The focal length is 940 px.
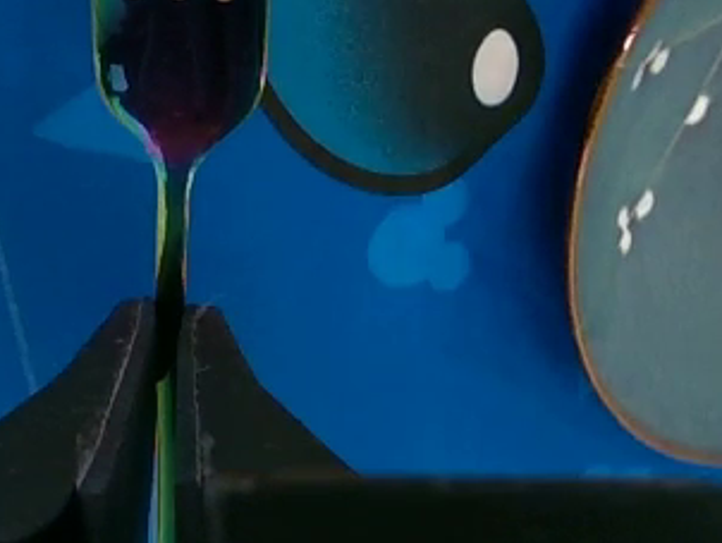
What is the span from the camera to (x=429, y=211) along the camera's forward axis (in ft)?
0.857

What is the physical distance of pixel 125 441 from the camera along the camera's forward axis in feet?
0.287

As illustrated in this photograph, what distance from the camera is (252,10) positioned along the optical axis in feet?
0.420

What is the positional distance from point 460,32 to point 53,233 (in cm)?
11.3

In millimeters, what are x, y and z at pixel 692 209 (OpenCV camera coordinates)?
(97, -19, 296)

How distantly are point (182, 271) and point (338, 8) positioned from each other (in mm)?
106

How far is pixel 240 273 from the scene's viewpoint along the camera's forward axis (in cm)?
24.3

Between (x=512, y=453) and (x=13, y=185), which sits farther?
(x=512, y=453)

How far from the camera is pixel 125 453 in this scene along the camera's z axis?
0.085 m

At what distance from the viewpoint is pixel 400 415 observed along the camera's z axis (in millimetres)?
291

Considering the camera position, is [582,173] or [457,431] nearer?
[582,173]

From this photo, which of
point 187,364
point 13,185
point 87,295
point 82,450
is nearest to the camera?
point 82,450

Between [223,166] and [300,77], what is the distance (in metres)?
0.028

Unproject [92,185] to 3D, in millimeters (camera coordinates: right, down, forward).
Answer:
(-63, -20, 214)

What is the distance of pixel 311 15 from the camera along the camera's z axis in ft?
0.722

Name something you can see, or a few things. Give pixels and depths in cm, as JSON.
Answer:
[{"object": "fork", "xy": [173, 34], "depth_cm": 12.5}]

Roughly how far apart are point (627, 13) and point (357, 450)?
0.477ft

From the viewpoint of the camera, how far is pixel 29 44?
7.61 inches
